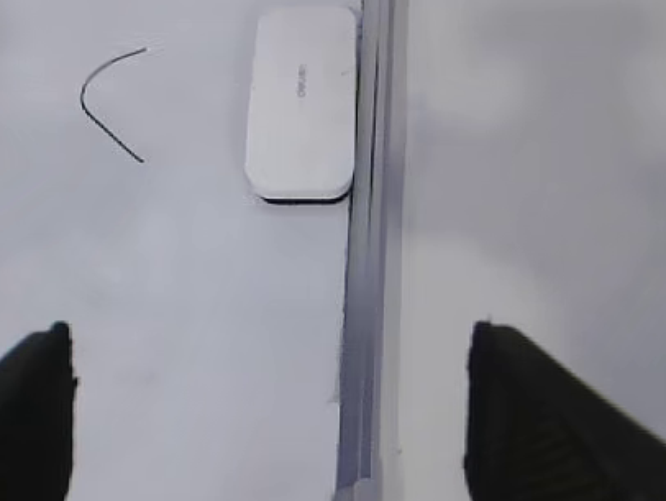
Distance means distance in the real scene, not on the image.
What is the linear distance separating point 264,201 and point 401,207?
0.079 metres

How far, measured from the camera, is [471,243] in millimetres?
460

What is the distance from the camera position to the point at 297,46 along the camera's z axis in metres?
0.481

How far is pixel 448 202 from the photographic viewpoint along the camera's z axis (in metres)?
0.470

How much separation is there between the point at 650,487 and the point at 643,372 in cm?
37.5

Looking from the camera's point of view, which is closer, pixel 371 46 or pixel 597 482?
pixel 597 482

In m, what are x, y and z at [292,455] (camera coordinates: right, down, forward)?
(-0.020, 0.102, 0.408)

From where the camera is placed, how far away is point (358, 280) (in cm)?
45.0

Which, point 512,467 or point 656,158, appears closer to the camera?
point 512,467

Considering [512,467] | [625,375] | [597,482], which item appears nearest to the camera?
[597,482]

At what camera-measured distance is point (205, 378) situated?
42.5cm

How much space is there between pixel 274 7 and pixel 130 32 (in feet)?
0.320

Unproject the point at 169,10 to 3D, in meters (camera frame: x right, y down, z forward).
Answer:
(-0.110, -0.161, 0.529)

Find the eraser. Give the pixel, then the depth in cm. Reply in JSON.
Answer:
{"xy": [302, 104], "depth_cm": 46.3}

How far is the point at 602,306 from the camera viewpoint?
1.458 ft

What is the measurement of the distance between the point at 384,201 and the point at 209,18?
176 mm

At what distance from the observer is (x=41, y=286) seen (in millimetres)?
450

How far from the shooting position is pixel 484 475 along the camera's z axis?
0.115 metres
